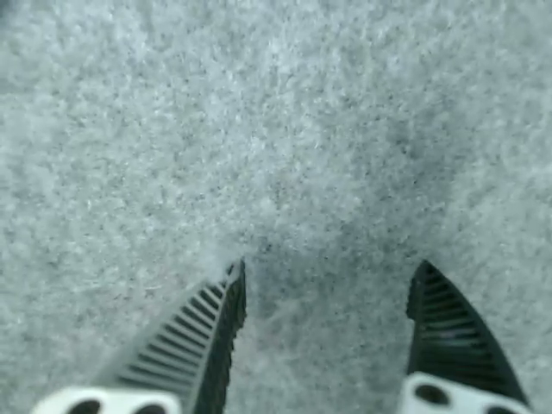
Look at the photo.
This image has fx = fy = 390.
Where along the depth axis is point 435,370, counting from the camera? In cm, please. Answer in a sentence.
=> From the lens, point 435,370 is about 7.6 centimetres away.
Find the distance between point 232,233 and the camera. In cm, please. Answer in a sentence.
=> In camera coordinates, point 232,233 has a depth of 14.7 centimetres.
Give me the depth of point 298,342. In cm, please. Answer in a sentence.
=> Looking through the camera, point 298,342 is about 16.6 centimetres away.
Work out whether point 199,143 or point 548,205 is the more distant one. Answer in a sentence.
=> From the camera's viewpoint, the farther of point 199,143 and point 548,205 is point 548,205.
how far apart point 348,360 and point 232,233
In cm, please. Answer in a sentence.
=> The actual distance between point 348,360 and point 232,233 is close to 8.0 centimetres.
What's the z-distance of point 348,360 from the camera? In cm, please. Answer in a sentence.
=> The distance between the lens and point 348,360 is 17.2 centimetres.
